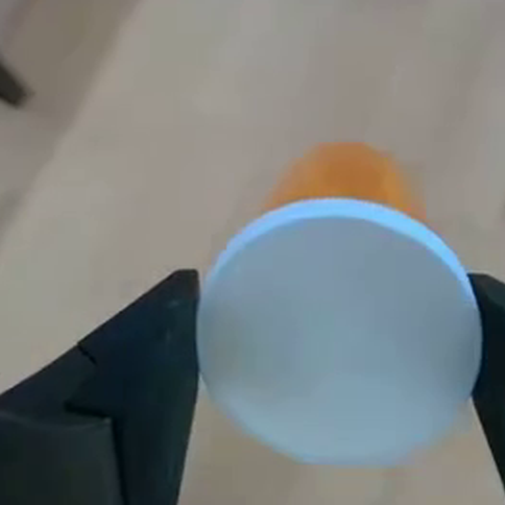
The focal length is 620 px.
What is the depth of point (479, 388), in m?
0.097
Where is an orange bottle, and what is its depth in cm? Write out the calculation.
Location: (340, 312)
Endpoints: (240, 230), (459, 411)
Apparent span = √((459 - 240)² + (411 - 230)²) = 284 px
Physical span ≈ 4.5 cm
Distance = focal length · physical span / apparent span = 620 · 4.5 / 284 = 9.8 cm
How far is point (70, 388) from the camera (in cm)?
6.5
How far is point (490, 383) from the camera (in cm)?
9.4
